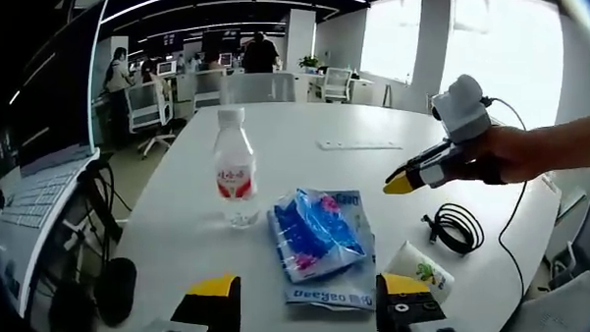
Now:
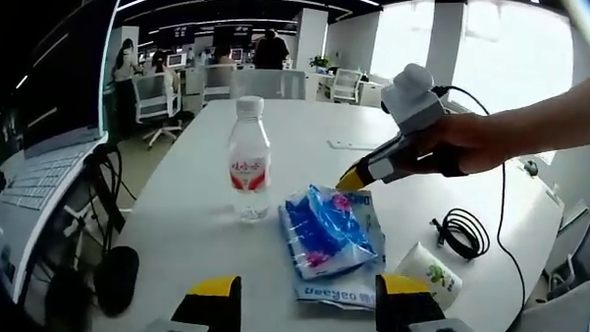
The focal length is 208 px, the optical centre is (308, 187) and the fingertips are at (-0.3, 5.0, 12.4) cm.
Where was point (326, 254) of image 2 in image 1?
[315, 257]
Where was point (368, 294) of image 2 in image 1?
[358, 295]
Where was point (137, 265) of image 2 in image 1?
[135, 275]
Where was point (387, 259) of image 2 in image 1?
[377, 259]
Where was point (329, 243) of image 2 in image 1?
[316, 245]
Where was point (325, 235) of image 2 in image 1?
[312, 237]
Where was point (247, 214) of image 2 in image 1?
[237, 221]
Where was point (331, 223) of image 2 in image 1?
[319, 225]
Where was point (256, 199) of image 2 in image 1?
[245, 206]
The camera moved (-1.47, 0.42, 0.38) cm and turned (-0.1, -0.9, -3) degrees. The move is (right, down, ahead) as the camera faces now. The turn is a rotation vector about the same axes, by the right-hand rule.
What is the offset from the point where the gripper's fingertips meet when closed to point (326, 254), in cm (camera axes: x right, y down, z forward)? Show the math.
In image 1: (315, 257)
Lens distortion: too large to triangulate
Estimated depth ≈ 22.8 cm
Right of the camera ≈ 2.1 cm
Down from the camera ≈ 7.7 cm
Offset = (right, down, depth) - fingertips = (2.1, 7.7, 22.8) - (-0.3, 5.0, 12.4) = (2.4, 2.7, 10.4) cm
Would closing now pinch that exact spot? no
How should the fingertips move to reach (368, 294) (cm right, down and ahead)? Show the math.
In image 1: (358, 295)
Lens distortion: too large to triangulate
Estimated depth ≈ 21.0 cm
Right of the camera ≈ 6.9 cm
Down from the camera ≈ 12.3 cm
Offset = (right, down, depth) - fingertips = (6.9, 12.3, 21.0) - (-0.3, 5.0, 12.4) = (7.2, 7.3, 8.6) cm
Would closing now pinch that exact spot? no
